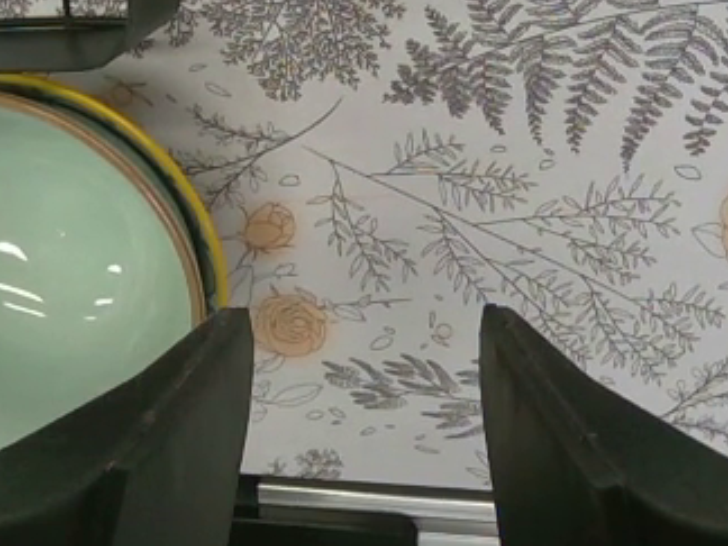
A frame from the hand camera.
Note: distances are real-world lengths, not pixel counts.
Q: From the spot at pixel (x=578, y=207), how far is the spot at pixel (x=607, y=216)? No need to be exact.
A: ~10 mm
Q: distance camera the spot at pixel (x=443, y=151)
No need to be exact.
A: ~292 mm
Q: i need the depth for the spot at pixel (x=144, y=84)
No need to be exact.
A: ~290 mm
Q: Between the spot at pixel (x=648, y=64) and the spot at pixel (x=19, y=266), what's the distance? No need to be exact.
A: ~208 mm
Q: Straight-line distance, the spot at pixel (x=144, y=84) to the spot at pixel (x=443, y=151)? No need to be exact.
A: ~102 mm
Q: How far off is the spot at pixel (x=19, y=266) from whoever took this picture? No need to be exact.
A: ~279 mm
